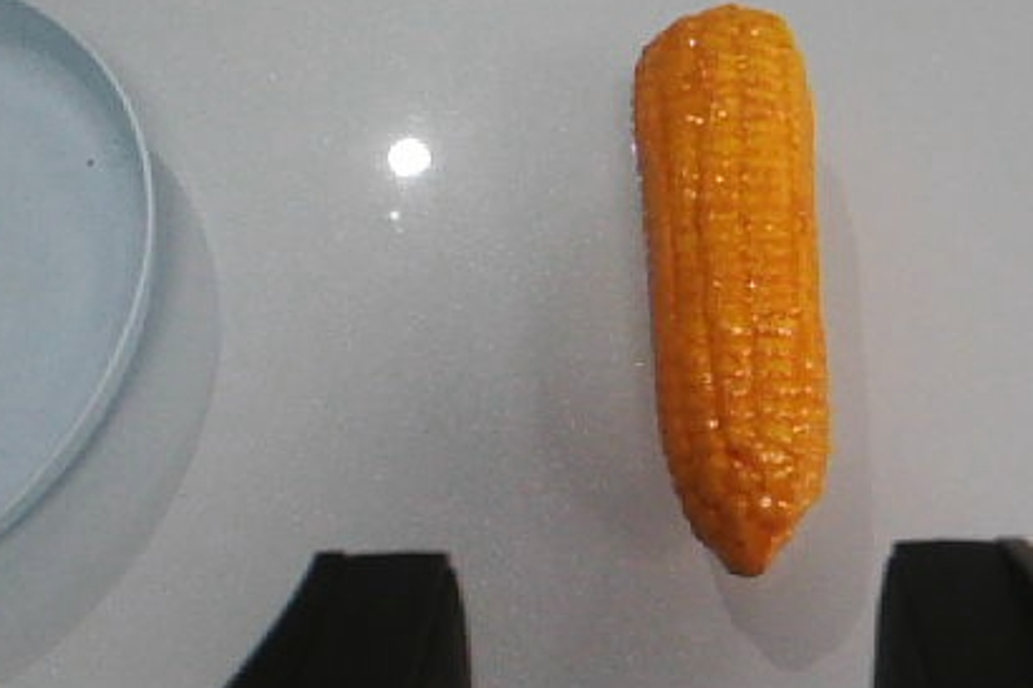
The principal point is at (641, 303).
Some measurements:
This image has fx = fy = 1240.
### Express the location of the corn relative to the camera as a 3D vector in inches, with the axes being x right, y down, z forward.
(0.7, -2.0, 11.3)

